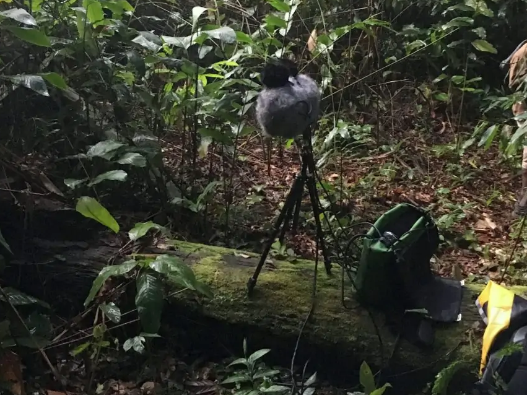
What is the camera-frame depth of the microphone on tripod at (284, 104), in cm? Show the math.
Edge pixels: (286, 59), (286, 139)
True size parallel to the image plane: about 29.9 cm
Size in the image = 139 - 59 = 80 px
Focal length: about 530 px
Distance from the camera = focal length * true size / size in the image = 530 * 29.9 / 80 = 198.1 cm
